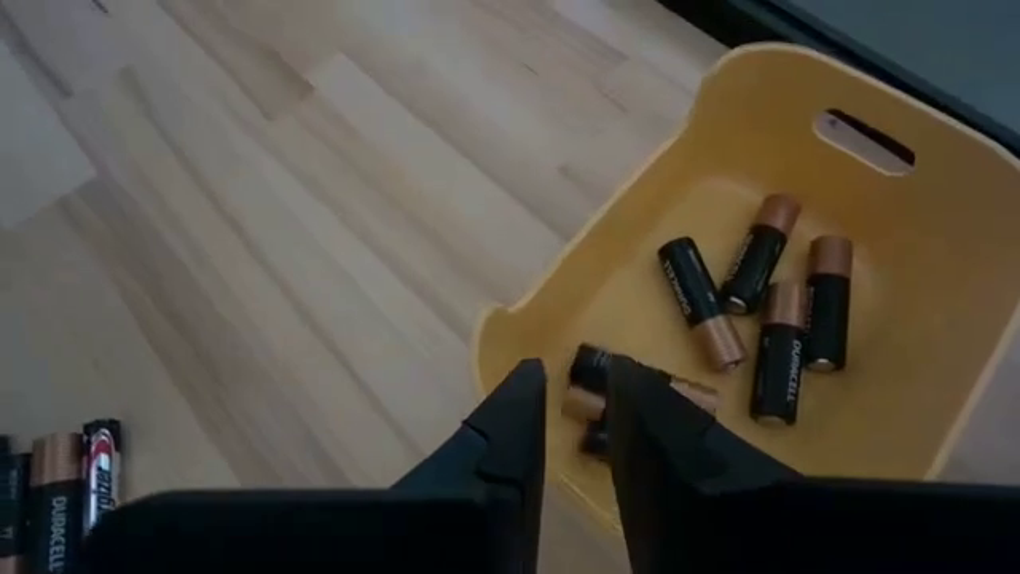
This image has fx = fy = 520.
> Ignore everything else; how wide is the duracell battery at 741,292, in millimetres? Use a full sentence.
A grasp on the duracell battery at 741,292 requires a jaw opening of about 13 millimeters.
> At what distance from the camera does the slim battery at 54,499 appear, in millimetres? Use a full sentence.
Relative to the camera, the slim battery at 54,499 sits at a depth of 163 millimeters.
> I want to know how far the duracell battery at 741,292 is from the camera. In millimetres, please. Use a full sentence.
The distance between the camera and the duracell battery at 741,292 comes out to 181 millimeters.
